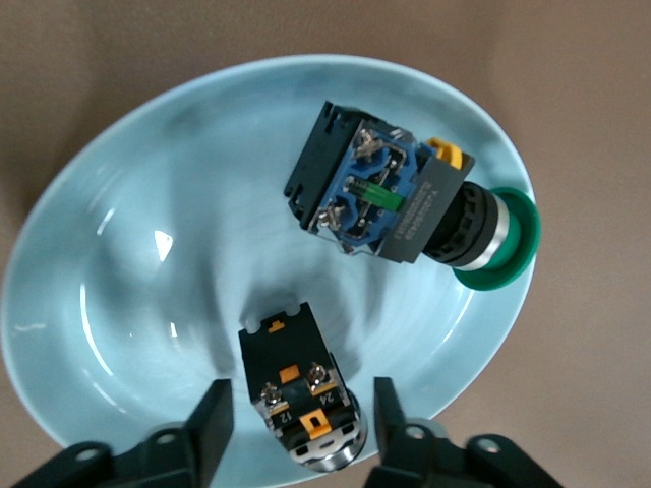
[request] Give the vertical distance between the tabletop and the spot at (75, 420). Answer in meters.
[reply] 0.015
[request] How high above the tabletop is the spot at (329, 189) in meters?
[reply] 0.030
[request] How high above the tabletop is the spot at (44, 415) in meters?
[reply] 0.021
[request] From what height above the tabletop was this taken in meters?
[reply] 0.122
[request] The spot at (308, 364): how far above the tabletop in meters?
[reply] 0.028
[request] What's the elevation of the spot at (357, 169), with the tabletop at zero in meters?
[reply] 0.030
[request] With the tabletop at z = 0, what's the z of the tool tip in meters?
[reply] 0.016
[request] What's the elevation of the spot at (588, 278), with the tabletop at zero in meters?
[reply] 0.000
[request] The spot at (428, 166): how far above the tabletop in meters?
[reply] 0.032
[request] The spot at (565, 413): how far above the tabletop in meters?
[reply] 0.000
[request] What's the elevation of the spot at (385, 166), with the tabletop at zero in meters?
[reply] 0.031
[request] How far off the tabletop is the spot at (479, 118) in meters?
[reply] 0.021
